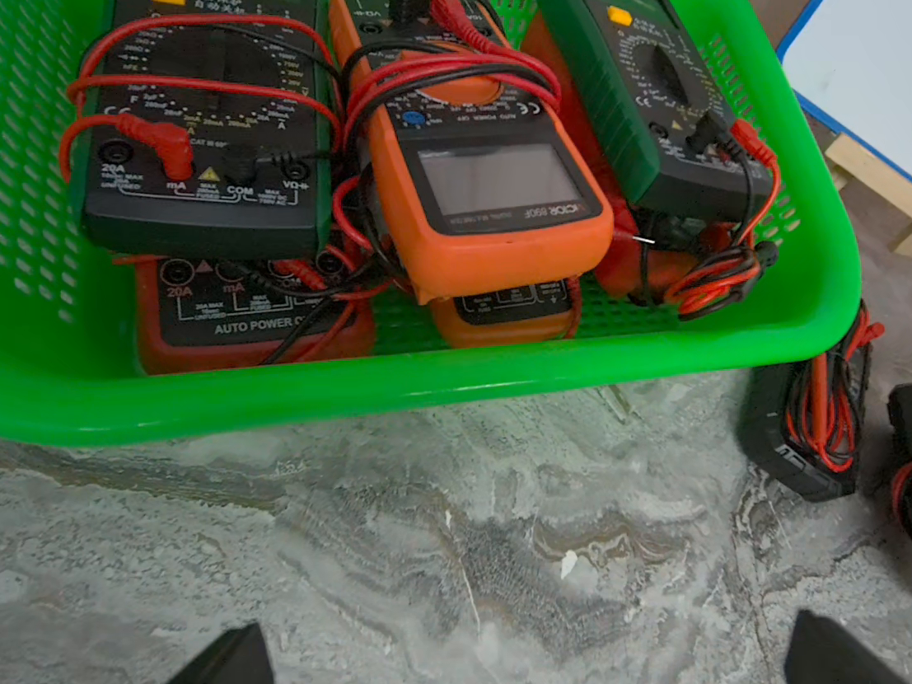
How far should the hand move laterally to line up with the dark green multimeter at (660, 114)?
right: 2.3 in
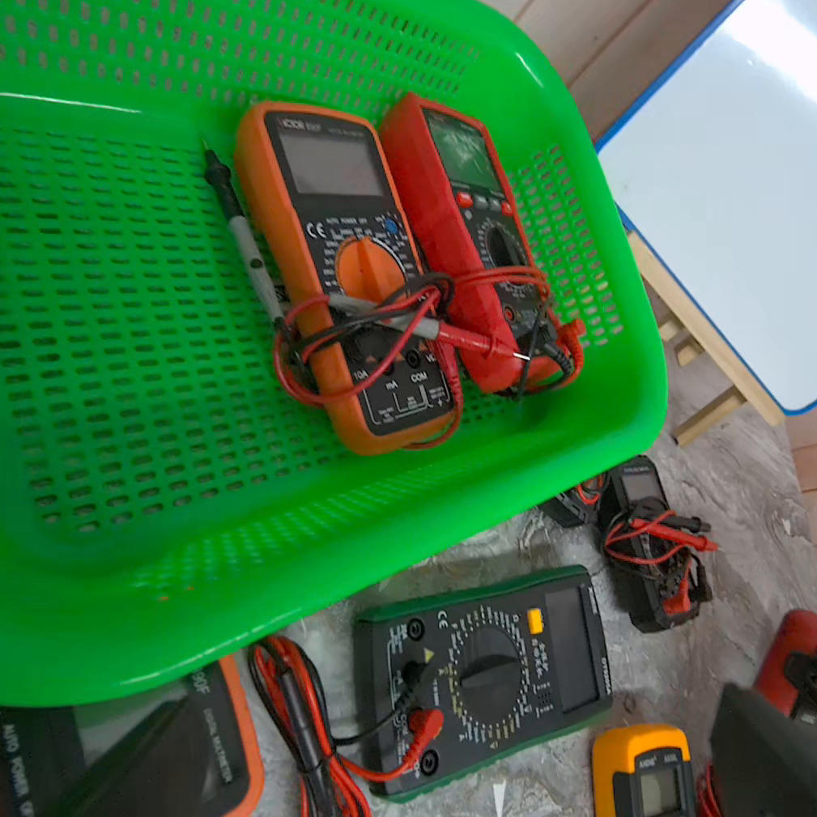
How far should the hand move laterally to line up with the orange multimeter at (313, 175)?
left: 2.9 in
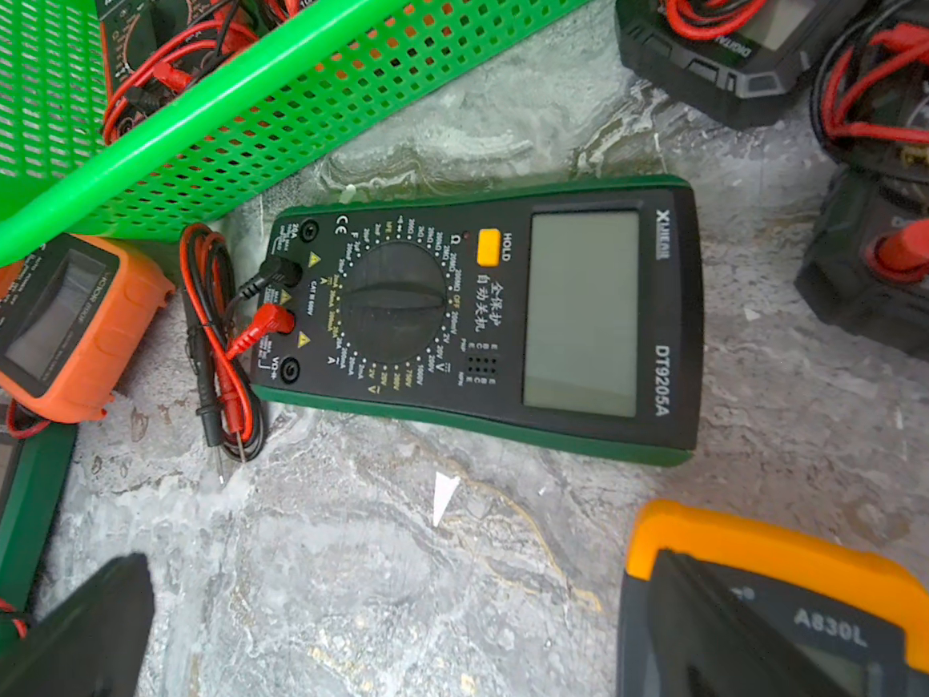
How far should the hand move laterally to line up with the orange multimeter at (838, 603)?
right: 4.2 in
